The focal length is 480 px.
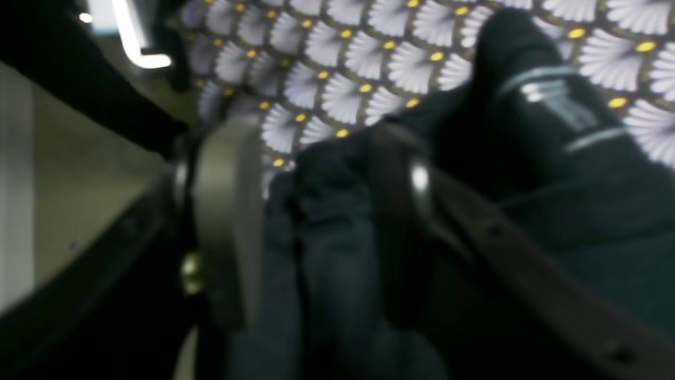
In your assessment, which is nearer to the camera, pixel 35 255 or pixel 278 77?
pixel 278 77

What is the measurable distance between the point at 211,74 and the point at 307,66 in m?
0.065

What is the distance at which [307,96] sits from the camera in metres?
0.260

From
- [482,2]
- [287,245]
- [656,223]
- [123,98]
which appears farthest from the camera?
[123,98]

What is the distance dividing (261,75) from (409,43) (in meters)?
0.085

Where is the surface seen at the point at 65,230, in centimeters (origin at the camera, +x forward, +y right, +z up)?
(139.7, -81.2, -12.1)

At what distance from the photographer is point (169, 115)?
1.152 metres

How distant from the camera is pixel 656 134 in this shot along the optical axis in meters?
0.197

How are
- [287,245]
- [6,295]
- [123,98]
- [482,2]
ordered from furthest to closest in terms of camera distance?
[6,295]
[123,98]
[482,2]
[287,245]

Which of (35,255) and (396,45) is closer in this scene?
(396,45)

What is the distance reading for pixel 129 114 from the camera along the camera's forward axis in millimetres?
1032

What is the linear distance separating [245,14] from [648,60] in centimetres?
20.9

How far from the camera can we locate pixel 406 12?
0.815ft

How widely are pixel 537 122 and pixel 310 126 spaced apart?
14.1 cm

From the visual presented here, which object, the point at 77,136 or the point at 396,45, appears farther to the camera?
the point at 77,136

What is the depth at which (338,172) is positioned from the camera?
17.6cm

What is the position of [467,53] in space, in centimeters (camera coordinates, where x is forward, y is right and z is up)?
(23.2, 6.1, 6.5)

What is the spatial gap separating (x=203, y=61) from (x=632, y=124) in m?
0.229

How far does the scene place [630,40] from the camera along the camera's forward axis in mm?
207

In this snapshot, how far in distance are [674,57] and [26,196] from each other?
170.8cm

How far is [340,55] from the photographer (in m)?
0.258

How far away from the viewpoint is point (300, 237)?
0.572ft

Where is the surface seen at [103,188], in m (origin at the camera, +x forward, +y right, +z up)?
(1.381, -0.688, 0.005)
